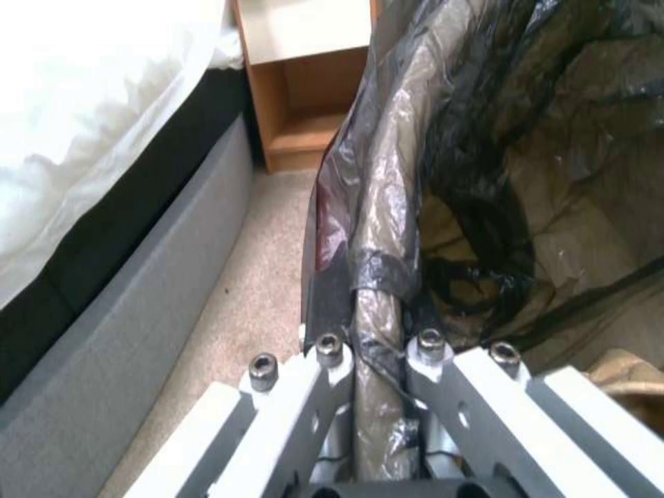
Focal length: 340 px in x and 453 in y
From the camera's point of view, is point x=214, y=340 more than 380 mm away?
Answer: yes
Camera-to-point x=151, y=285 range?
Answer: about 595 mm
How far is point x=280, y=25 from me, looking through this camera?
Answer: about 958 mm
Say the depth of point x=92, y=357.
Answer: about 487 mm
Quick one: point x=272, y=250 or point x=50, y=25, which is farther out from the camera?
Answer: point x=272, y=250
Give an estimate of the distance between point x=92, y=357 and point x=151, y=285.
Answer: about 133 mm
Point x=252, y=196 is how far from the camera?
Answer: about 1087 mm
